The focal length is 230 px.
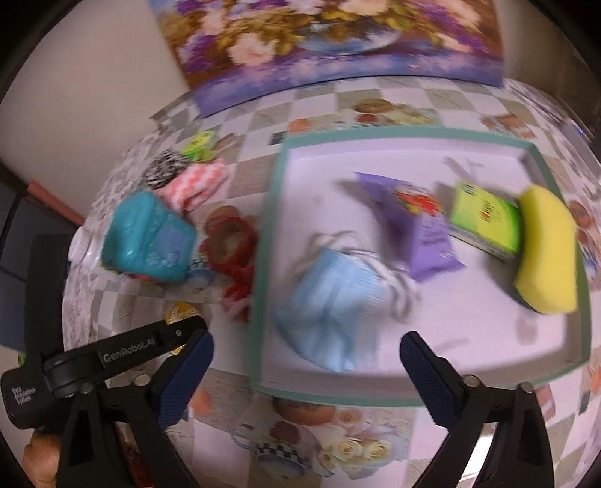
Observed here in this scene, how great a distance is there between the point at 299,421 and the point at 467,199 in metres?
0.219

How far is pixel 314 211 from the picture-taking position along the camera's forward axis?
20.8 cm

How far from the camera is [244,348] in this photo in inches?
7.36

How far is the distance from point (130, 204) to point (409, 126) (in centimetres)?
28.6

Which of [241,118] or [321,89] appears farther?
[241,118]

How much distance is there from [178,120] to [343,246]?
0.519 m

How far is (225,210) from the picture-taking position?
25.0cm

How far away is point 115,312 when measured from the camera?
0.263 m

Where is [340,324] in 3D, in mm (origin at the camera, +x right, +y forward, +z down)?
(24, 148, 40)

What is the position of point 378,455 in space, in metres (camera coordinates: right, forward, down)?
(0.056, 0.124, 0.146)

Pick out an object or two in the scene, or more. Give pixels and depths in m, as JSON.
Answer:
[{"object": "blue mask", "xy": [330, 304], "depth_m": 0.150}]

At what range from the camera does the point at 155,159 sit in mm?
212

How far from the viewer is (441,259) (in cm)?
14.3

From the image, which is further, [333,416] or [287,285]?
[287,285]

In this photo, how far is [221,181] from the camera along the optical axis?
270 millimetres

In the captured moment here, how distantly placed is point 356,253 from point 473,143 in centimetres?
18.4

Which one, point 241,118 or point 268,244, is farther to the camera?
point 241,118

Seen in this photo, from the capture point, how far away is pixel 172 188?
0.216 m
